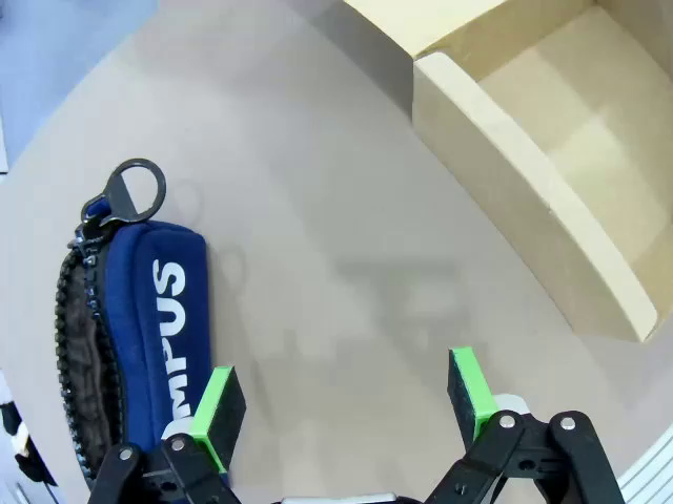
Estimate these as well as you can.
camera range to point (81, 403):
170 mm
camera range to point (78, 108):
318 mm
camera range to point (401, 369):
240 mm
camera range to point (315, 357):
249 mm
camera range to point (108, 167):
297 mm
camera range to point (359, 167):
261 mm
